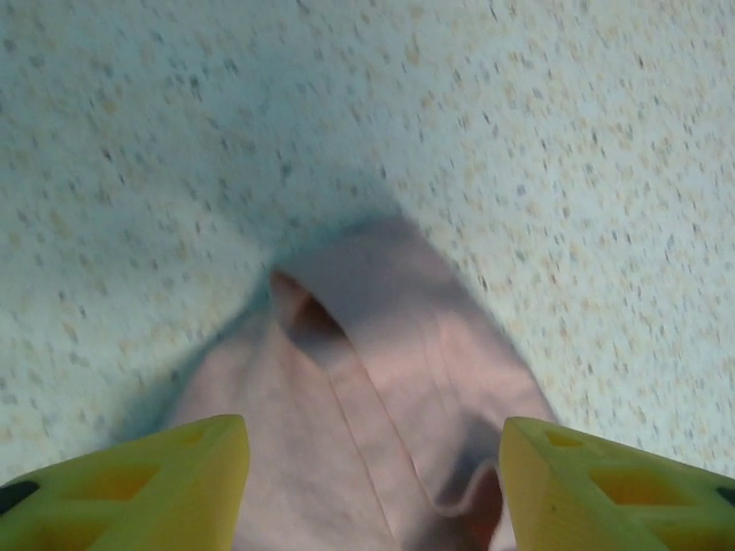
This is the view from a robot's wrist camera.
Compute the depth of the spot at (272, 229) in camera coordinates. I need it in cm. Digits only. 14.2
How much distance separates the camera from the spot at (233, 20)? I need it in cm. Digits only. 13.8
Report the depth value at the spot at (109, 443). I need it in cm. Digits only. 12.6
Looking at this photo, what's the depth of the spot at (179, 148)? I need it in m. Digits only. 0.133
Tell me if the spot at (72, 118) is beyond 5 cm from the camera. Yes
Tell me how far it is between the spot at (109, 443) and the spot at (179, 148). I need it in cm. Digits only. 8.8
